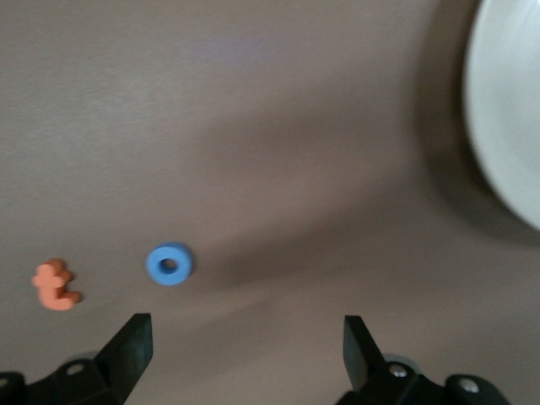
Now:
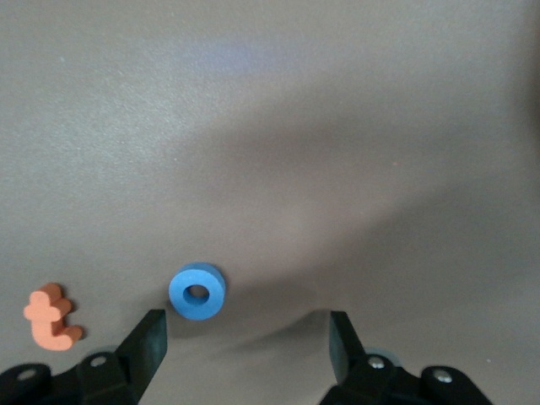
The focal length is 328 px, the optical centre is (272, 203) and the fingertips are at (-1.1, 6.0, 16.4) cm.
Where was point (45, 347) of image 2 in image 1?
[49, 307]
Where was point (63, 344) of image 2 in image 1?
[64, 305]
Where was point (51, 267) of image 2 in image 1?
[54, 246]
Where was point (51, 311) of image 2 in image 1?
[53, 280]
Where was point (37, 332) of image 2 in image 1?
[43, 296]
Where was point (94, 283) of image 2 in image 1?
[88, 258]
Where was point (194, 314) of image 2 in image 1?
[165, 280]
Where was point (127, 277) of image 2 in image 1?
[115, 253]
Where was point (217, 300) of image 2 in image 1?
[185, 270]
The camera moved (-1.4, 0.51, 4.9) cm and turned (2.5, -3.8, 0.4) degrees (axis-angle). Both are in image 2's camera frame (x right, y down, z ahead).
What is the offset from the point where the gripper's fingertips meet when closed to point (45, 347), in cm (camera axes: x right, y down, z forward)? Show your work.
In image 1: (49, 307)
Lens distortion: small
With the camera's turn undone = (49, 307) rotated by (-2.5, 3.8, -0.4) degrees = (77, 320)
Shift in x = 77 - 45 = 32 px
Pixels from centre = 77 - 272 = -195 px
Depth = (focal length * move right - pixels from centre * move ahead) / shift = (328 * (-1.4) - (-195) * 4.9) / 32 = (-459.2 - (-955.5)) / 32 = 496.3 / 32 = 15.5 cm
Right of the camera = (x - centre x) * depth / focal length = (45 - 272) * 15.5 / 328 = -10.7 cm
Down from the camera = (y - centre y) * depth / focal length = (347 - 203) * 15.5 / 328 = 6.8 cm
Offset = (right, down, depth) - fingertips = (-10.7, 6.8, 15.5) - (-1.1, 6.0, 16.4) = (-9.6, 0.8, -0.9) cm
Would the fingertips close on that exact spot? no
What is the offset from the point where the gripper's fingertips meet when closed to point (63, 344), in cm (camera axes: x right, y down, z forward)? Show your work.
In image 1: (64, 305)
Lens distortion: small
With the camera's turn undone = (64, 305) rotated by (-2.5, 3.8, -0.4) degrees = (91, 318)
Shift in x = 91 - 63 = 28 px
Pixels from centre = 91 - 272 = -181 px
Depth = (focal length * move right - pixels from centre * move ahead) / shift = (328 * (-1.4) - (-181) * 4.9) / 28 = (-459.2 - (-886.9)) / 28 = 427.7 / 28 = 15.3 cm
Right of the camera ≈ -9.9 cm
Down from the camera ≈ 6.7 cm
Offset = (right, down, depth) - fingertips = (-9.9, 6.7, 15.3) - (-1.1, 6.0, 16.4) = (-8.8, 0.7, -1.1) cm
Would the fingertips close on that exact spot? no
